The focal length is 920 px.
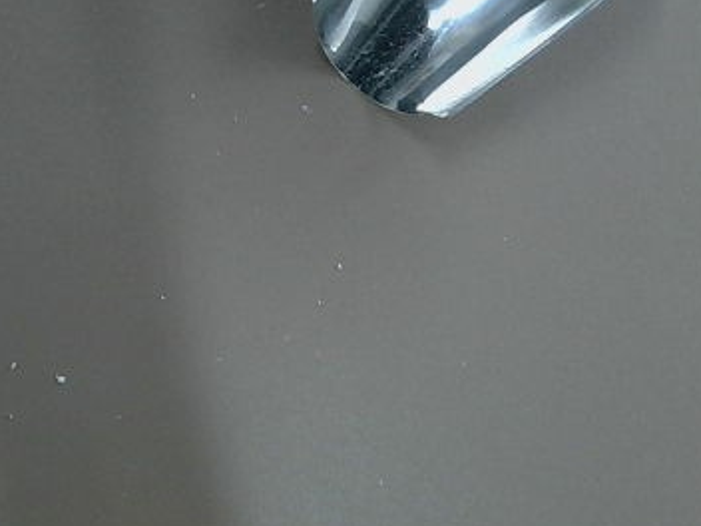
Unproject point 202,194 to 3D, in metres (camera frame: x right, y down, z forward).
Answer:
(-0.059, -0.027, 0.360)

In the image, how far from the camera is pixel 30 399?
365 millimetres

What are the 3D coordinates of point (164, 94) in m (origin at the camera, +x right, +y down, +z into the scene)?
(-0.073, -0.066, 0.354)

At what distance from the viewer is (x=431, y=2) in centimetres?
33.5

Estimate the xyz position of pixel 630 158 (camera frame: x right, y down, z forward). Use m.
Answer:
(0.110, -0.041, 0.369)

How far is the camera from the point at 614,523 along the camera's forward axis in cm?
38.5

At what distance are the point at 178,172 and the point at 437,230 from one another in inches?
4.12

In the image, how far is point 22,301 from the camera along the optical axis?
1.182 ft

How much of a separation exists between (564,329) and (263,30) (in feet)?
0.55

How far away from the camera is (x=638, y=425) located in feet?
1.25

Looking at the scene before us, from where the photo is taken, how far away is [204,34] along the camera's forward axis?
0.35 m

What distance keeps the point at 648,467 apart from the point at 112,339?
0.22 metres

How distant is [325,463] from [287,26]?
0.17 metres

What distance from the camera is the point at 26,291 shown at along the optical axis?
0.36 meters

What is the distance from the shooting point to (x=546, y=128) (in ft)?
1.20

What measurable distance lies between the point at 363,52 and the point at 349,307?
100 mm

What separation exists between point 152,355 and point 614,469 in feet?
0.62

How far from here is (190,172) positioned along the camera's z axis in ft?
1.18
